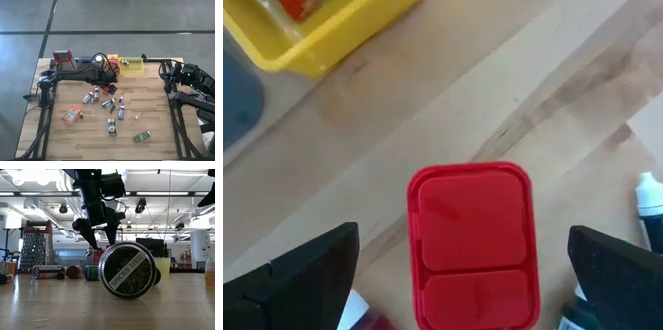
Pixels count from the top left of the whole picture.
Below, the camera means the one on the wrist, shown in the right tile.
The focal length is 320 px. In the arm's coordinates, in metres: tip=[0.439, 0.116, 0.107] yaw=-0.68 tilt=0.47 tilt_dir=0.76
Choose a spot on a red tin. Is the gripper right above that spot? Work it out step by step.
Red tin: pixel (473, 247)
Where the gripper would land: (462, 236)
Error right in the image: about 0.004 m
Error up in the image: about -0.003 m
Image right, in the arm's axes = (cos(yaw), sin(yaw)) = (cos(-0.68), sin(-0.68)) = (0.778, -0.629)
Image up, in the arm's axes = (-sin(yaw), cos(yaw)) = (0.629, 0.778)
Move = error right * image right + error up * image up = 0.004 * (0.778, -0.629) + (-0.003) * (0.629, 0.778) = (0.001, -0.005) m
Target = tip + move = (0.439, 0.116) + (0.001, -0.005) = (0.440, 0.111) m
Distance to move = sqrt(0.001^2 + (-0.005)^2) = 0.005 m
Lined up (within 0.02 m)? 0.005 < 0.02, so yes
